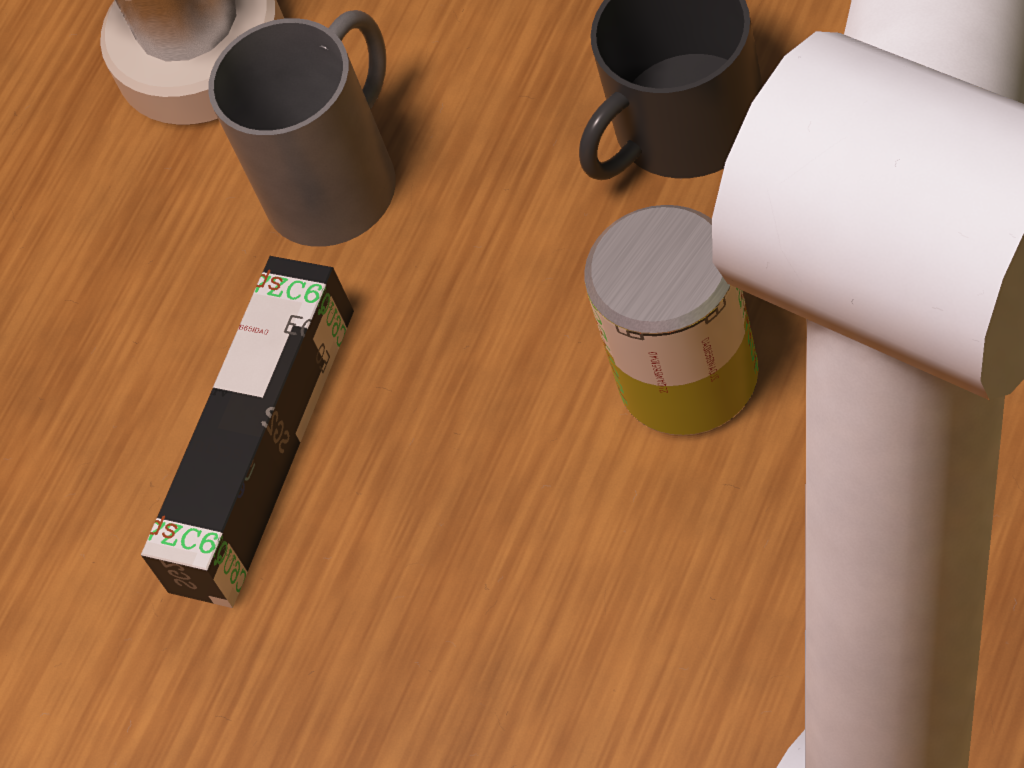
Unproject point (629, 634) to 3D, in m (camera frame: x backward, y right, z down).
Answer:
(-1.241, 0.058, 0.124)

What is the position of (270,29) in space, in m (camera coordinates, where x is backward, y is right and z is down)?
(-1.349, -0.130, -0.191)

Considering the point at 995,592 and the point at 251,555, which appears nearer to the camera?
the point at 995,592

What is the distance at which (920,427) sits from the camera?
76.0 centimetres

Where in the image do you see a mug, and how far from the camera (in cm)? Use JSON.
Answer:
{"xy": [320, 155], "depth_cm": 133.0}

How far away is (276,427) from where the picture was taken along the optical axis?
1302mm

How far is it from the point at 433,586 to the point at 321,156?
0.239 meters

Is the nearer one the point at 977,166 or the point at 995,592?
the point at 977,166

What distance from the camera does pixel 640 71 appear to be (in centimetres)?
140.8

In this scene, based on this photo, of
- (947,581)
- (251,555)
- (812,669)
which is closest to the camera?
(947,581)

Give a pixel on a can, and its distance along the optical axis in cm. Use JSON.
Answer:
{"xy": [671, 321], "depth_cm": 119.9}

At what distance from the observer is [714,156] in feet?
4.458

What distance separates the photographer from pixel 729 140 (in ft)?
4.442

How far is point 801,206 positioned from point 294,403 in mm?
645

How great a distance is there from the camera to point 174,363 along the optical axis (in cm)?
137.8

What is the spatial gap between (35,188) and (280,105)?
166 millimetres

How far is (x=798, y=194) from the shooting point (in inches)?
27.80

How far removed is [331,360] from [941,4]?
25.24 inches

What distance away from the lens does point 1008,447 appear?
4.107 ft
